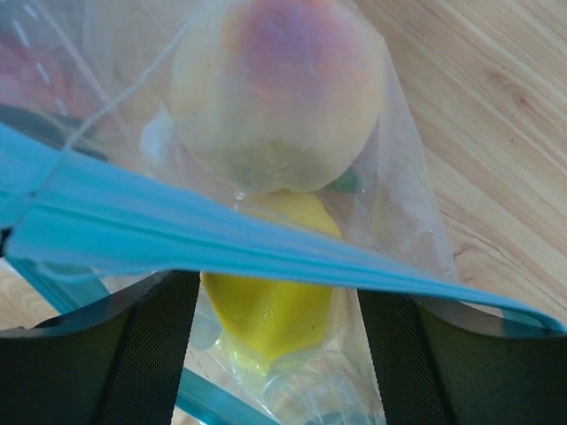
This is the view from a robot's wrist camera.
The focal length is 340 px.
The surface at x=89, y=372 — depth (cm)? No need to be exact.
6
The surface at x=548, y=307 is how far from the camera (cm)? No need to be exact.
18
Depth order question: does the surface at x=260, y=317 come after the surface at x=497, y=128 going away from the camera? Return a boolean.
false
